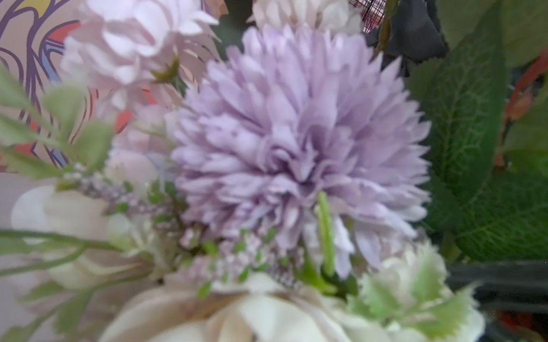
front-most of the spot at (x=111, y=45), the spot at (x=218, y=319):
spot at (x=218, y=319)
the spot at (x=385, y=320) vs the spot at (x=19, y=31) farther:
spot at (x=19, y=31)
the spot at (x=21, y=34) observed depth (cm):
44
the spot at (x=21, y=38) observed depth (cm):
44
